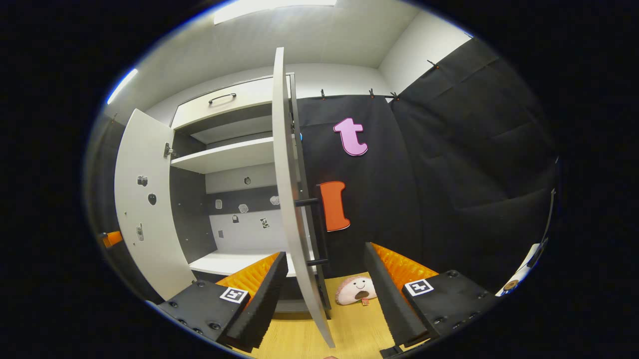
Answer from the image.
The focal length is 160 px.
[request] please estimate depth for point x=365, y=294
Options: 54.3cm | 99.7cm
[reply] 54.3cm
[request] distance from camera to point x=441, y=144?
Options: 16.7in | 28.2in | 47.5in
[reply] 28.2in
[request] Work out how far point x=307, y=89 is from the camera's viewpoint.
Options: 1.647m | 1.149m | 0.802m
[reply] 1.647m
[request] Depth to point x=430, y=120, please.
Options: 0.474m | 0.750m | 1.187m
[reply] 0.750m
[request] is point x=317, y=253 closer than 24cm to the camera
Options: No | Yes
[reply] No
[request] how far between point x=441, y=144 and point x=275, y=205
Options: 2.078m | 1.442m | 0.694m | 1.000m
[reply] 1.000m
